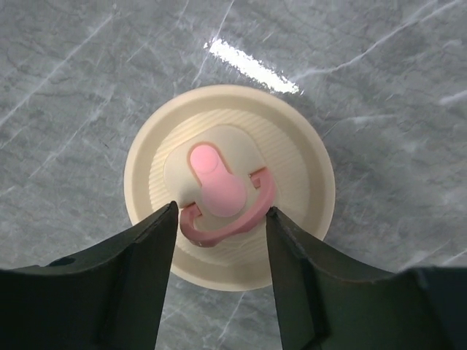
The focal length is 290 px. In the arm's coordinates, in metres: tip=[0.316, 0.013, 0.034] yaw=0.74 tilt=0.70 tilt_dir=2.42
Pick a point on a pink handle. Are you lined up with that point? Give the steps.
Pink handle: pixel (261, 179)
Going straight down, the gripper lands at: (223, 206)
Offset right in the picture ≈ 0.021 m
Offset up in the picture ≈ 0.015 m
Picture right, in the arm's axes = (cos(yaw), sin(yaw)) = (cos(0.74), sin(0.74)) = (0.738, 0.674)
Picture up, in the arm's axes = (-sin(yaw), cos(yaw)) = (-0.674, 0.738)
Move = offset right × picture right + offset up × picture up = 0.021 × (0.738, 0.674) + 0.015 × (-0.674, 0.738) = (0.005, 0.025) m
Goal = tip + move = (0.316, 0.013) + (0.005, 0.025) = (0.321, 0.038) m
Length of the move = √(0.005² + 0.025²) = 0.025 m
Lined up (within 0.02 m)? 0.025 ≥ 0.02, so no
